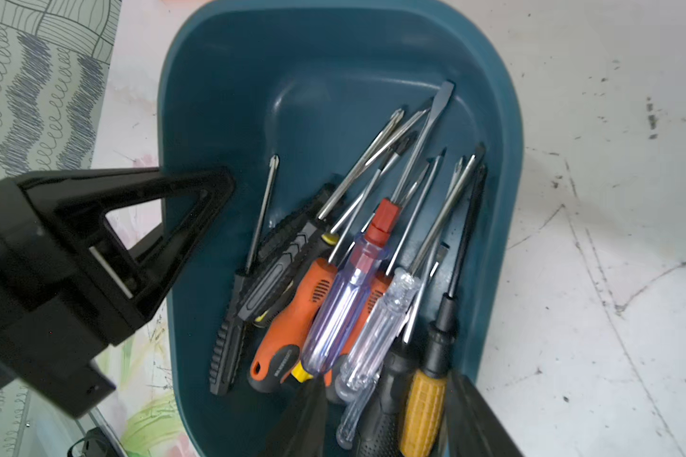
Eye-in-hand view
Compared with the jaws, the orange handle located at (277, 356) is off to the left.
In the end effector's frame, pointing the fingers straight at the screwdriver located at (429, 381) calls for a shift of 2.2 centimeters to the right and 4.5 centimeters down.
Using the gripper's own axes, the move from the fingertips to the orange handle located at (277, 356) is 6.2 centimeters to the left, 6.5 centimeters down and 7.0 centimeters forward.
